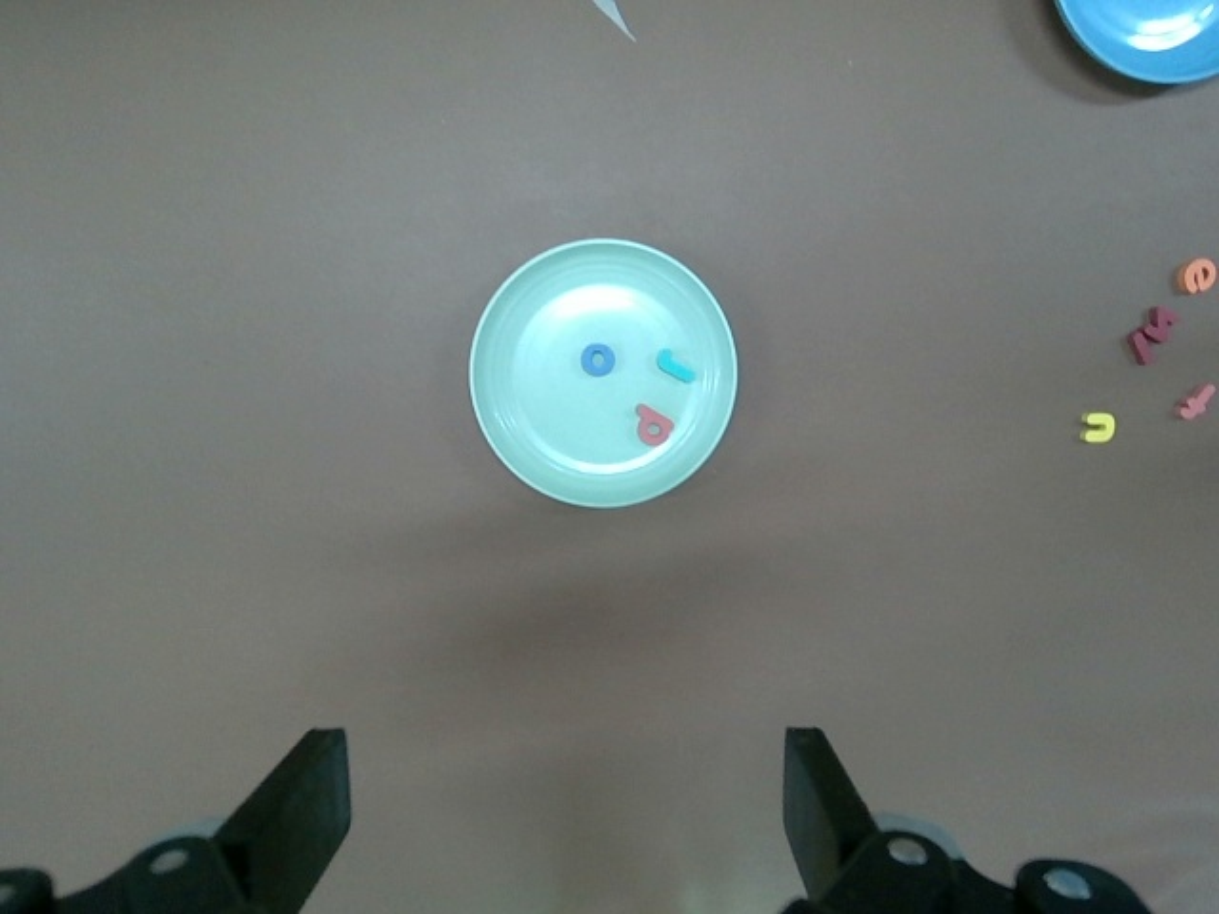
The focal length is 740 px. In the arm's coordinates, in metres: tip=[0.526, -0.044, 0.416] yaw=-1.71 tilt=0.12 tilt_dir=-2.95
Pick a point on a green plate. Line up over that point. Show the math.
Green plate: pixel (549, 429)
Where the gripper would land: (580, 436)
Error right in the image ≈ -0.023 m
Error up in the image ≈ 0.007 m
Image right, in the arm's axes = (cos(yaw), sin(yaw)) = (cos(-1.71), sin(-1.71)) = (-0.139, -0.990)
Image up, in the arm's axes = (-sin(yaw), cos(yaw)) = (0.990, -0.139)
Move = error right × image right + error up × image up = -0.023 × (-0.139, -0.990) + 0.007 × (0.990, -0.139) = (0.010, 0.022) m
Target = tip + move = (0.526, -0.044) + (0.010, 0.022) = (0.536, -0.022) m
Length of the move = √(0.010² + 0.022²) = 0.024 m
Lined up before moving (within 0.02 m)? 0.024 ≥ 0.02, so no
